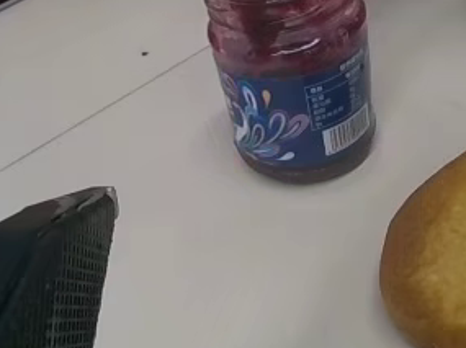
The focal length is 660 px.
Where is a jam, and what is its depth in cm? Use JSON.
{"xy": [291, 53], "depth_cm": 21.5}
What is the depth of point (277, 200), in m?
0.252
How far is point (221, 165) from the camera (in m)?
0.273
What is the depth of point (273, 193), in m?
0.256
